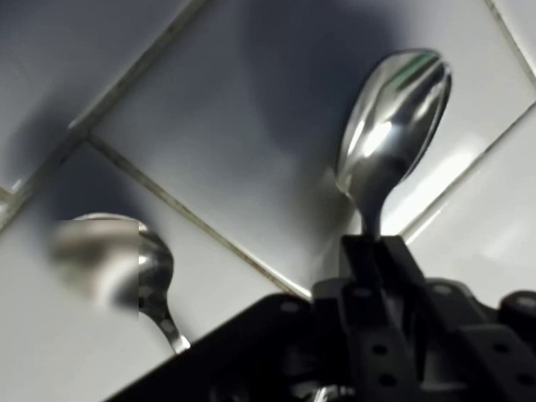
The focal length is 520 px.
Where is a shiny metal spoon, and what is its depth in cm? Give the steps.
Position in the image: (112, 257)
Edge pixels: (111, 306), (156, 234)
Size in the image = sqrt((156 - 111)**2 + (306 - 234)**2) = 85 px
True size ~ 2.6 cm
Distance from the camera = focal length * true size / size in the image = 520 * 2.6 / 85 = 15.9 cm
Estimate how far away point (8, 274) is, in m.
0.150
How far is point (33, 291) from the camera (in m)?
0.155
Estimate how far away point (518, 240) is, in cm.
21.3
